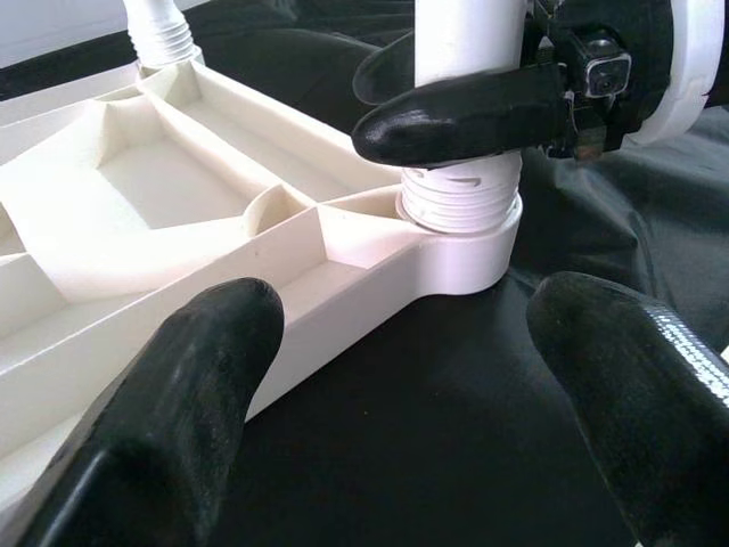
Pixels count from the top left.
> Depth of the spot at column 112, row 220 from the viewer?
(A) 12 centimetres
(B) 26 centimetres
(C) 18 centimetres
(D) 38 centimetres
B
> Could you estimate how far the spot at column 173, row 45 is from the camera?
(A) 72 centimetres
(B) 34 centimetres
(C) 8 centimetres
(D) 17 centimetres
B
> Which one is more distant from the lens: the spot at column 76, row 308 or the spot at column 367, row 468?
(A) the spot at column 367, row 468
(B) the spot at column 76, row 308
B
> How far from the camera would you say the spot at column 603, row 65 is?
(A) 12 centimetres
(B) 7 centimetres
A
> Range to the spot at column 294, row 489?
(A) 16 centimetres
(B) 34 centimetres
A
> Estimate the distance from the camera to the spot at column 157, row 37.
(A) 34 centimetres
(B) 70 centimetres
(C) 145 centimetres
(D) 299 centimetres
A
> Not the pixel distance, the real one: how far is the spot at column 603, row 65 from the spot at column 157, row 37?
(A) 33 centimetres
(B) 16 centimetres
A
